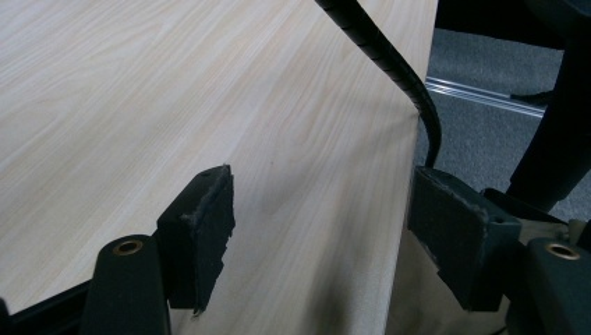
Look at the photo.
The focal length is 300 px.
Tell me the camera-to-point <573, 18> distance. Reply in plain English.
Point <573, 18> sits 21.5 centimeters from the camera.
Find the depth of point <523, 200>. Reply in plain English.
Measured from the camera, point <523, 200> is 36.2 centimeters away.
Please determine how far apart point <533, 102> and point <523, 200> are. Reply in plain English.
A straight line from point <533, 102> to point <523, 200> would be 105.2 centimeters long.
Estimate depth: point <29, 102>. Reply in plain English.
The z-distance from the camera to point <29, 102> is 20.9 centimeters.
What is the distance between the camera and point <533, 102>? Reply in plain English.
Seen from the camera, point <533, 102> lies at a depth of 114.6 centimeters.
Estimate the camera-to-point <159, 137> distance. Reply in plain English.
Point <159, 137> appears at a camera distance of 19.2 centimeters.
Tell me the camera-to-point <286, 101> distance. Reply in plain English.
The z-distance from the camera to point <286, 101> is 21.5 centimeters.
